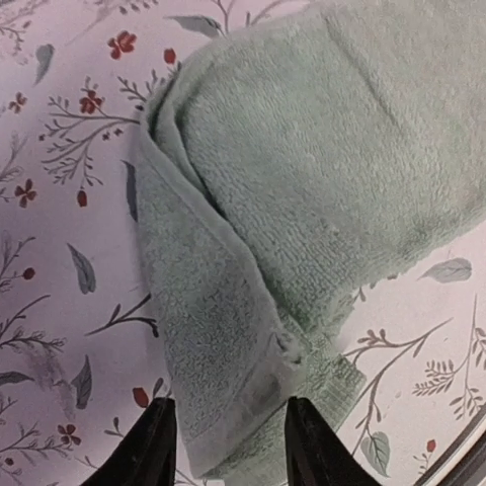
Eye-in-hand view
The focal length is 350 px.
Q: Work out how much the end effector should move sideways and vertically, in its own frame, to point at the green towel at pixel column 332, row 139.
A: right 4.6 cm, up 6.4 cm
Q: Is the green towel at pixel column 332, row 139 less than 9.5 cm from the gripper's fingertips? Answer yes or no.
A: no
